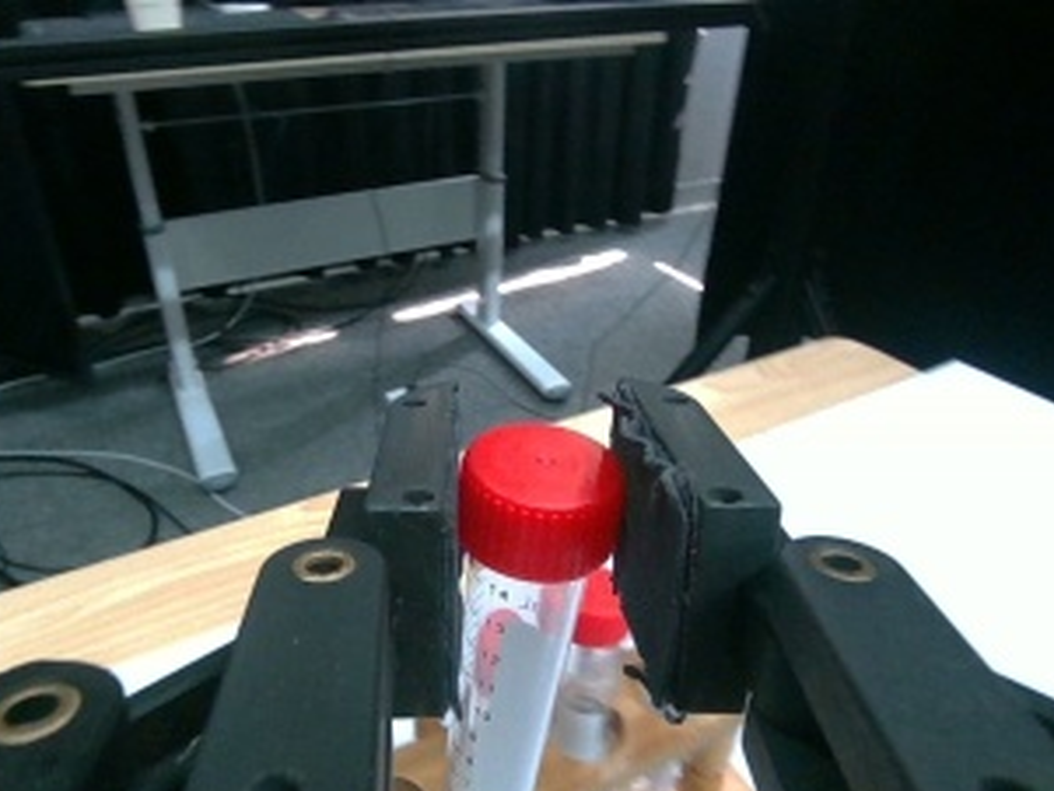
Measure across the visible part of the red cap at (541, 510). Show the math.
True span ≈ 2.1 cm
Opposite edges: (541, 421), (541, 582)
Span in pixels = 582 − 421 = 161 px
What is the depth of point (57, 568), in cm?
126.6
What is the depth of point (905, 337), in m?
1.322
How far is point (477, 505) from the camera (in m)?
0.090
